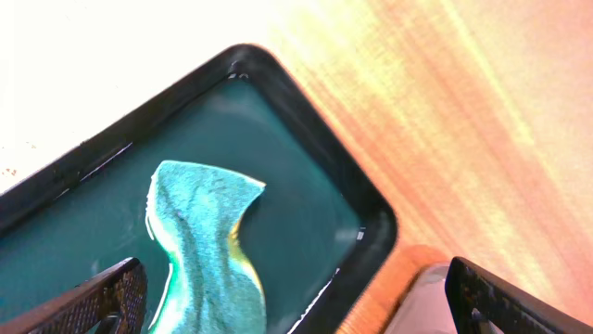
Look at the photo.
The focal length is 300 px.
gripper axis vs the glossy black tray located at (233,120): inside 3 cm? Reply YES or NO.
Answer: NO
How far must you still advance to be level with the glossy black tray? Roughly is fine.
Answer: About 15 cm along the axis.
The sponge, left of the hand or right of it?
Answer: left
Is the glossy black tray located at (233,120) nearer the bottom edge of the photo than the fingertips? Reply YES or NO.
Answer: NO.
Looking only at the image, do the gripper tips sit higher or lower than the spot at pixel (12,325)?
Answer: The gripper tips are higher in the image.
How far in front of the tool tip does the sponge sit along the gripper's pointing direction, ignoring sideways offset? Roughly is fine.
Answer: Roughly 8 cm ahead of the tips.
